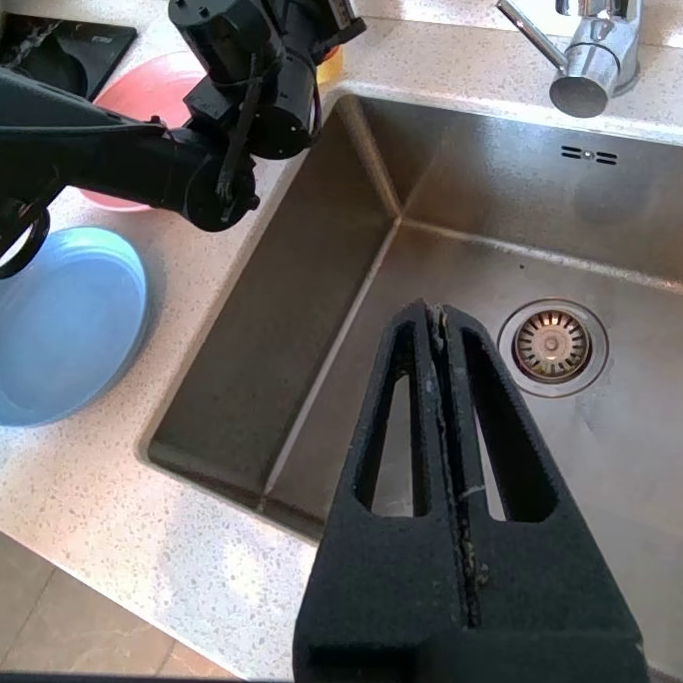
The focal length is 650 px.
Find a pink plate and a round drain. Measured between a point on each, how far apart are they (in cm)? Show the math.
Pink plate: at (147, 93), depth ≈ 69.5 cm
Round drain: at (551, 336), depth ≈ 68.2 cm
Gap across the image ≈ 50.6 cm
Depth gap = 69.5 - 68.2 = 1.3 cm
Straight-line distance = √(gap across the image² + depth gap²) = √(50.6² + 1.3²) = 50.6 cm
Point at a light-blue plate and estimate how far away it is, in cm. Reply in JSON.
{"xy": [58, 321], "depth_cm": 60.4}
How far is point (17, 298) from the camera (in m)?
0.62
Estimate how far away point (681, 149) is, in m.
0.51
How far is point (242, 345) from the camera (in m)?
0.61
